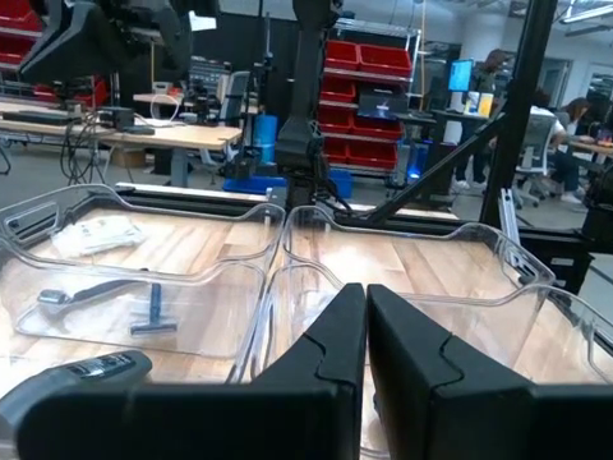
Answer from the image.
From the camera's point of view, is point (262, 79) more than 1.5 m away?
yes
Is point (312, 137) nearer the camera than point (362, 38), or is it the reverse?
point (312, 137)
How distant is point (284, 55) from point (262, 79)?
0.54 m
Is point (92, 95) at a shallower depth than point (446, 332)?
no
Estimate how far from the lens point (284, 55) is.
4.16 m
Report the point-to-point distance between point (312, 137) and point (408, 53).
3.53 m
Please report the distance between the lens and point (408, 53).
3.76 m
Can you estimate how far point (92, 95) is from point (362, 38)?
2.76 m
